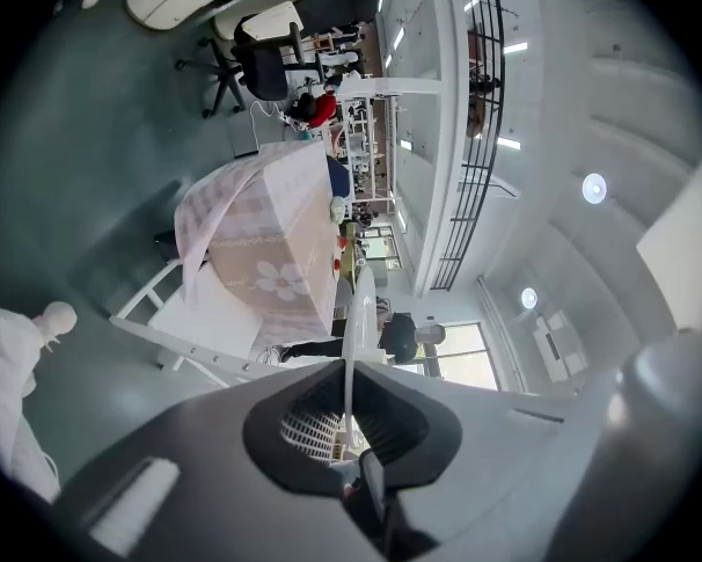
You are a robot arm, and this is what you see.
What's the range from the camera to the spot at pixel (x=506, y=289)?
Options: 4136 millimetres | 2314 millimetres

4136 millimetres

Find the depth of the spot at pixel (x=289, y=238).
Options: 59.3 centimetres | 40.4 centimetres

40.4 centimetres

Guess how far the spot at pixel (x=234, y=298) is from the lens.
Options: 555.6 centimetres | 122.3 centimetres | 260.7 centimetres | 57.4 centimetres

57.4 centimetres

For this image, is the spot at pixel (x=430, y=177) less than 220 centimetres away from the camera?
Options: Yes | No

No

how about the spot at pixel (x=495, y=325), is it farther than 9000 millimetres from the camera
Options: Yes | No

No

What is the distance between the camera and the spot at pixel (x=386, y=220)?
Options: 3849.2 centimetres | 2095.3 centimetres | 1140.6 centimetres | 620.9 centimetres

620.9 centimetres

